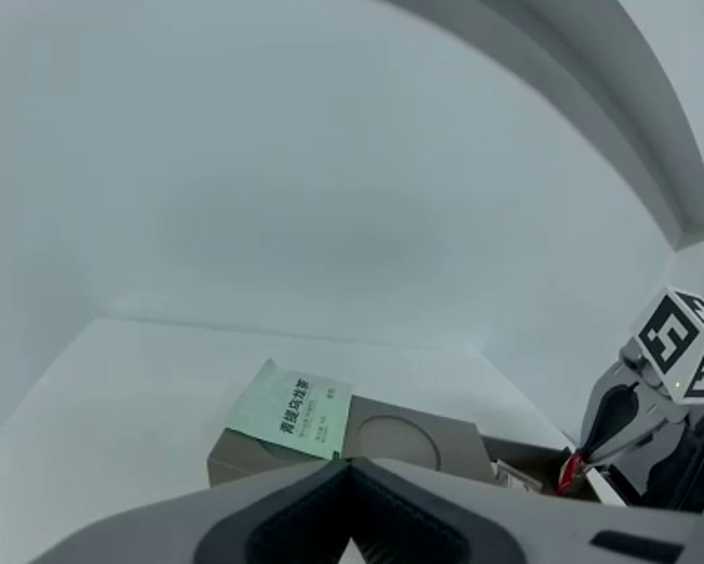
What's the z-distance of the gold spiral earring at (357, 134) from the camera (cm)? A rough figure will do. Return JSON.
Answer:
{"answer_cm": null}
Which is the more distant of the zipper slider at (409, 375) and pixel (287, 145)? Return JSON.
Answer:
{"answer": null}
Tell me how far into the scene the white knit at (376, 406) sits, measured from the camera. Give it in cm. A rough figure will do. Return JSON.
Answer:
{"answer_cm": null}
